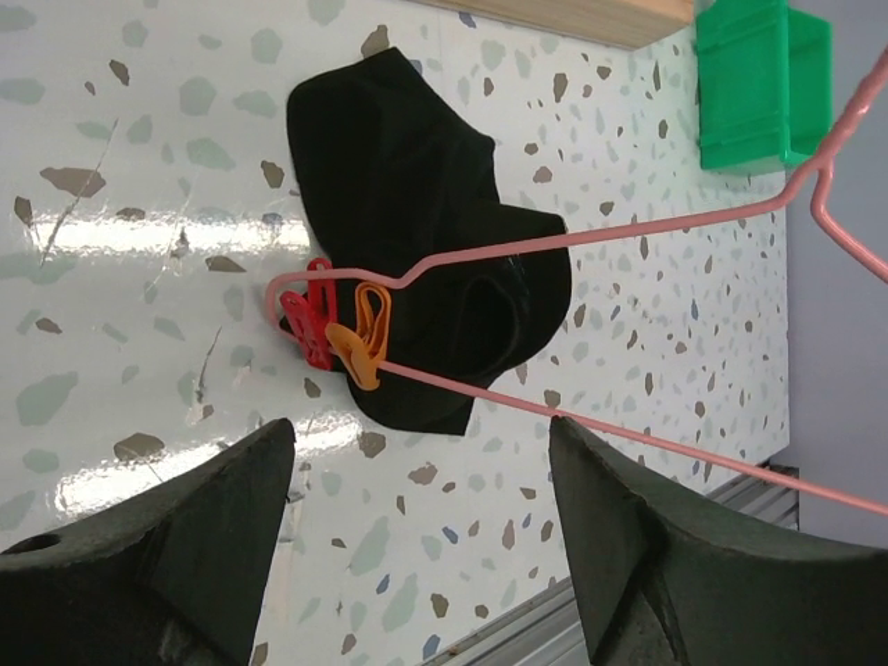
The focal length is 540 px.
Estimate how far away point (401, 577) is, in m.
0.321
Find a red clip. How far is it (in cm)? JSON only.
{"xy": [310, 315], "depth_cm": 23.4}
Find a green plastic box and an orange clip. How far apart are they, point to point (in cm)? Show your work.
Green plastic box: at (763, 52), depth ≈ 46.8 cm
Orange clip: at (362, 347), depth ≈ 23.7 cm
Gap across the image ≈ 40.2 cm
Depth gap = 46.8 - 23.7 = 23.1 cm
Distance = √(gap across the image² + depth gap²) = √(40.2² + 23.1²) = 46.4 cm
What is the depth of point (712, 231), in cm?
54.7
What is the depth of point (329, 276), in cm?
24.0
